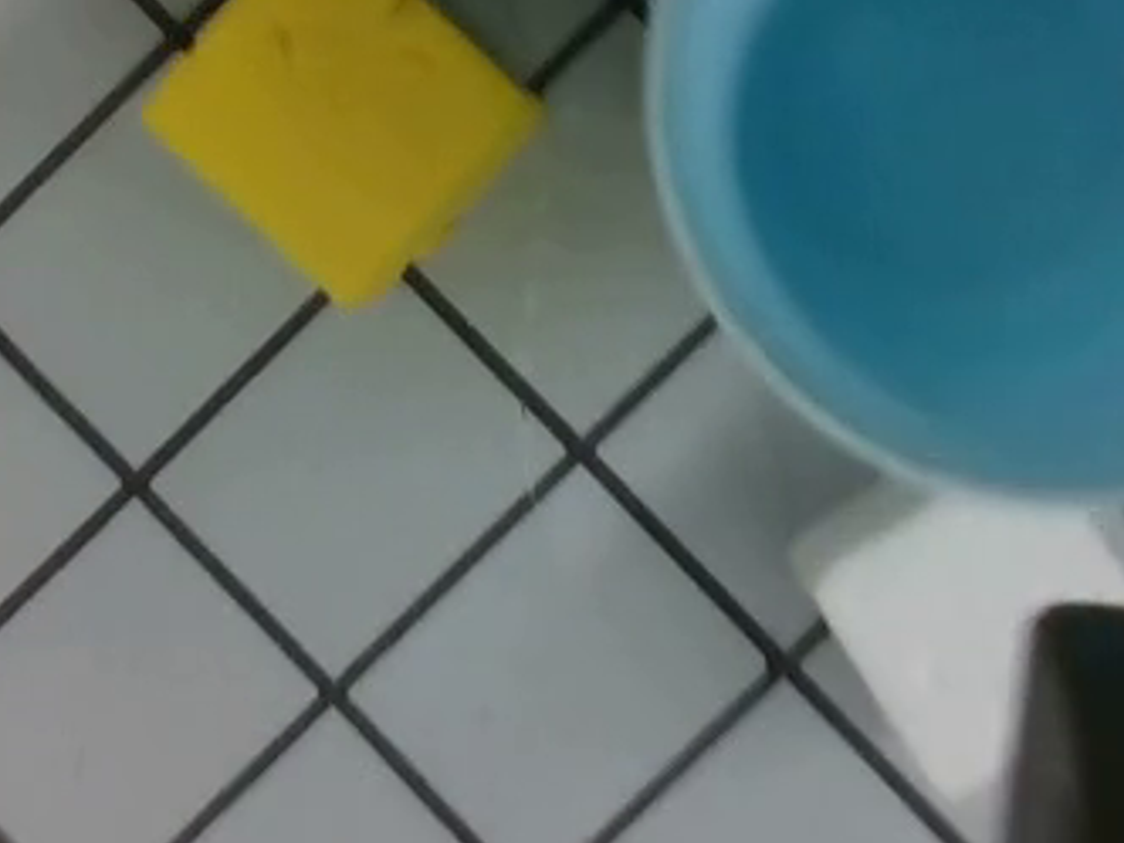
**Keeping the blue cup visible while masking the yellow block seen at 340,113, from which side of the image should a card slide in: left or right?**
Left.

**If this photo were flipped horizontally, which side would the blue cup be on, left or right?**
Left.

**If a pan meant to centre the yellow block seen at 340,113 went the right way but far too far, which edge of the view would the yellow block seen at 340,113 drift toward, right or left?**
Right.

